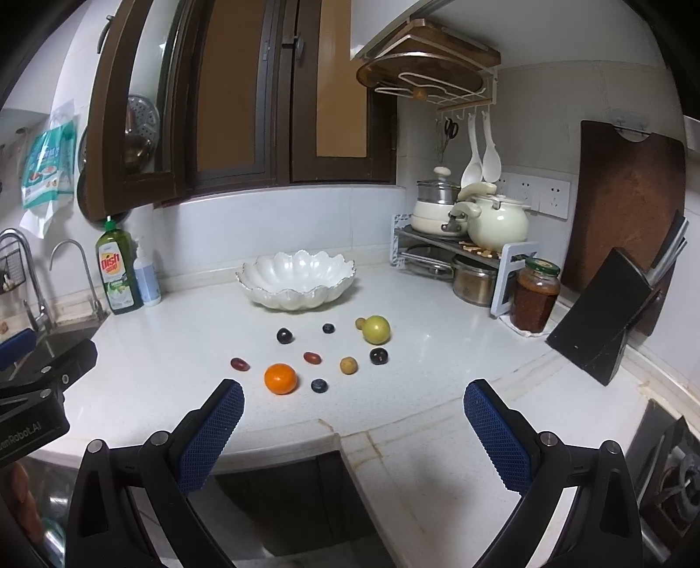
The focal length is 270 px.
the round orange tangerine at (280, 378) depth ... 13.4 inches
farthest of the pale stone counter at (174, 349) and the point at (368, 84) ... the point at (368, 84)
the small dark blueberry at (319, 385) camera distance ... 14.0 inches
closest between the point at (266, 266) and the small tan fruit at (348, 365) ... the small tan fruit at (348, 365)
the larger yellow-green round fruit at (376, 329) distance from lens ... 17.5 inches
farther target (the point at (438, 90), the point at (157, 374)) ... the point at (438, 90)
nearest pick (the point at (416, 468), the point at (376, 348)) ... the point at (416, 468)
